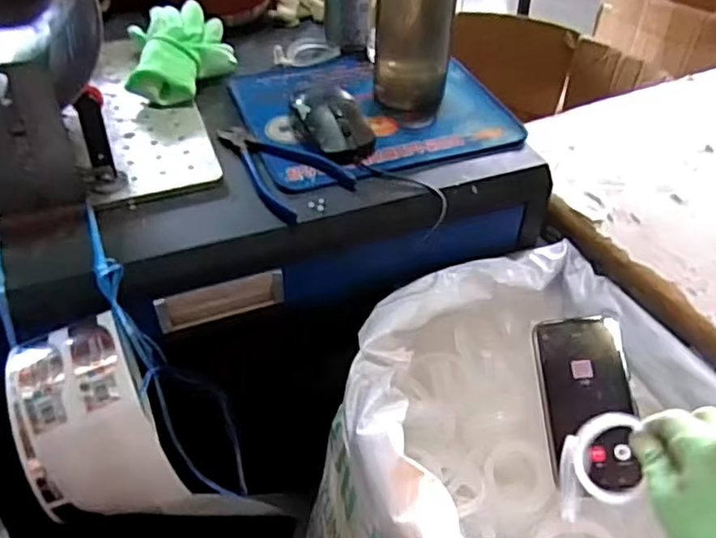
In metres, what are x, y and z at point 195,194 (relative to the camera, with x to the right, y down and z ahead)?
(-0.145, -0.067, 0.576)

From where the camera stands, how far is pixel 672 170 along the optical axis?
0.737 metres

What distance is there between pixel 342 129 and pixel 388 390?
25.2cm

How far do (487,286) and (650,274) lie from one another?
0.155 m

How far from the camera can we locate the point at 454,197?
597 millimetres

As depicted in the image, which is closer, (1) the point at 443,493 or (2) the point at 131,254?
(1) the point at 443,493

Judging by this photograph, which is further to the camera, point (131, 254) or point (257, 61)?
point (257, 61)

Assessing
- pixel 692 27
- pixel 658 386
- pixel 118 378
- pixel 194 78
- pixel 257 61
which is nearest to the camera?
pixel 118 378

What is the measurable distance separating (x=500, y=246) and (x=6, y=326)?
450 millimetres

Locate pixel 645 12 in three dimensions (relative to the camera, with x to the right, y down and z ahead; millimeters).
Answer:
(671, -597, 1501)

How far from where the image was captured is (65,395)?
0.435 m

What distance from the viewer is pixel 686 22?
1.406m

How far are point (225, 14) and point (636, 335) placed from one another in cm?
61.1

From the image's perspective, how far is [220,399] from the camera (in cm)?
69.0

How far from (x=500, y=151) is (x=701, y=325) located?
0.241m

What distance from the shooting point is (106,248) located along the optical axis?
1.706ft

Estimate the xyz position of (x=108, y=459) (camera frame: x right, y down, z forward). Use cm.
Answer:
(-16.9, 13.0, 43.8)

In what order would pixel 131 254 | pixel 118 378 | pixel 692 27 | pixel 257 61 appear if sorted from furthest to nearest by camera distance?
1. pixel 692 27
2. pixel 257 61
3. pixel 131 254
4. pixel 118 378

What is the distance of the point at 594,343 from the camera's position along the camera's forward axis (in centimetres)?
59.9

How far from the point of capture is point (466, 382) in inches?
23.07

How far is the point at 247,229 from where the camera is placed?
541 mm

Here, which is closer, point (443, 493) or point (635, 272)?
point (443, 493)

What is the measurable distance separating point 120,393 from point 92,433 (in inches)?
1.21
